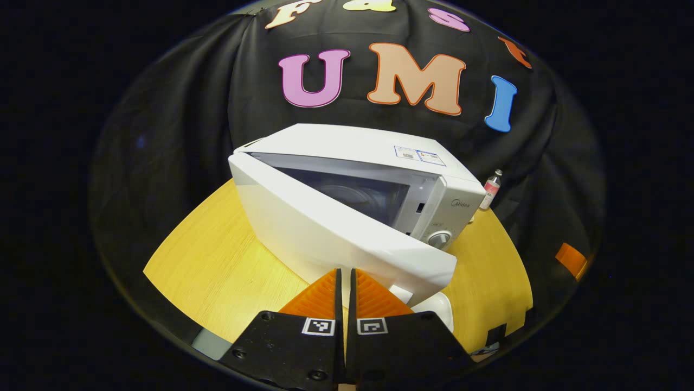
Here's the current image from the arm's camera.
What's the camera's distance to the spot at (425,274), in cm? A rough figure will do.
10 centimetres.
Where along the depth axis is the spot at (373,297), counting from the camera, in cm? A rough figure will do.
Close to 9 centimetres.
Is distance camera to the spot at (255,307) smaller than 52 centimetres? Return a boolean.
true
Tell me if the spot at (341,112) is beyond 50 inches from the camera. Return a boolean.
false
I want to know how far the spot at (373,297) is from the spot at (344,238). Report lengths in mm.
Around 56 millimetres, point to point.
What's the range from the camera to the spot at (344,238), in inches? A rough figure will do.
Close to 5 inches.
